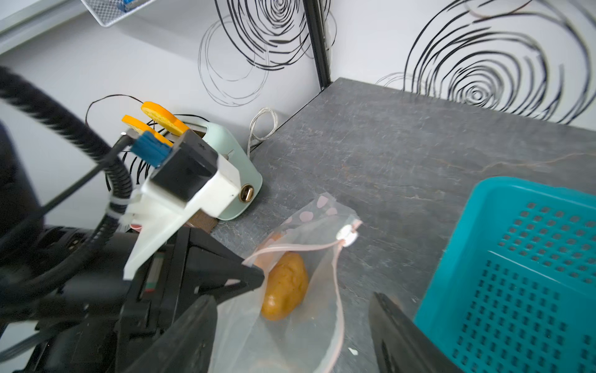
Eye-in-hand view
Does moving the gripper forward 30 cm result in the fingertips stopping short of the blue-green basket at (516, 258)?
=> no
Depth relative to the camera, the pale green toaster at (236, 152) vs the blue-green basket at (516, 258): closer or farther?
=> farther
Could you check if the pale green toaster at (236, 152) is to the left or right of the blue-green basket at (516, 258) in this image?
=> left
